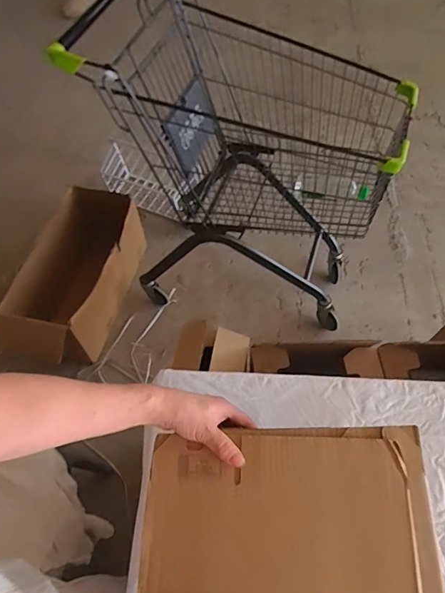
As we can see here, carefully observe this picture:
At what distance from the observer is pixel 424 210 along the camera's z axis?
1844 millimetres

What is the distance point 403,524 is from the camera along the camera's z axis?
42.9 centimetres

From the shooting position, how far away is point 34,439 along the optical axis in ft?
1.289

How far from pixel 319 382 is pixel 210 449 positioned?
0.259 meters

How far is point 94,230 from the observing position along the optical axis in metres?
1.634

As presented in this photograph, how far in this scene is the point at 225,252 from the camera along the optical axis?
1733 millimetres

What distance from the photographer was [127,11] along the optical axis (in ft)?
3.518

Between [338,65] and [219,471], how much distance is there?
1.046 meters

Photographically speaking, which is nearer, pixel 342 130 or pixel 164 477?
pixel 164 477

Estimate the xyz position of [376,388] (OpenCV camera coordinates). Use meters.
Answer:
(0.246, 0.147, 0.654)

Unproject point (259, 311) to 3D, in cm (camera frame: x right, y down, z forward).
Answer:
(14.4, 6.1, 160.2)

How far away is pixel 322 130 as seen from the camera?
4.156ft

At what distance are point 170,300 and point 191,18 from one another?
34.68 inches

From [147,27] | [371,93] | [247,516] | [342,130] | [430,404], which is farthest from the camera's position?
[342,130]

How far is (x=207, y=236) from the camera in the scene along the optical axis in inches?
50.51

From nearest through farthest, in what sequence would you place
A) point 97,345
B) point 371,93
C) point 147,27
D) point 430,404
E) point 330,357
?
point 430,404
point 330,357
point 147,27
point 371,93
point 97,345

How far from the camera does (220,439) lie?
47.2 cm

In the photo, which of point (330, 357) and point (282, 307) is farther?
point (282, 307)

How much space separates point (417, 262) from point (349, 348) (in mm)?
1091

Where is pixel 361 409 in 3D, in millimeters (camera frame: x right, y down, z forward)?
(217, 177, 637)

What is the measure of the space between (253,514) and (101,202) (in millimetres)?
1379

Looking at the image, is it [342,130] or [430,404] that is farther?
[342,130]

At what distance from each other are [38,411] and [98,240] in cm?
131.4
